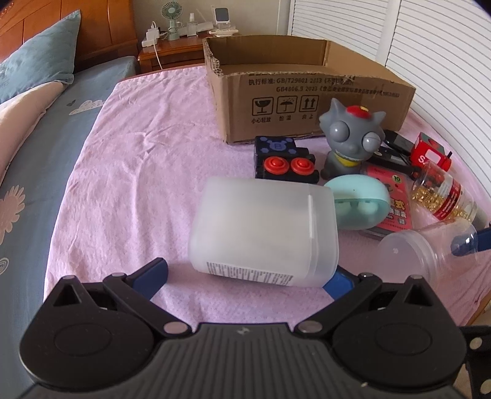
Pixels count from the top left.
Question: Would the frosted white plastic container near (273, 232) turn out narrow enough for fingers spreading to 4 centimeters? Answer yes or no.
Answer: no

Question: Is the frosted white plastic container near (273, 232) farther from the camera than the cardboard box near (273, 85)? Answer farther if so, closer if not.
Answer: closer

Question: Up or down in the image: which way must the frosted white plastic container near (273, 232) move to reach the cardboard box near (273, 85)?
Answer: up

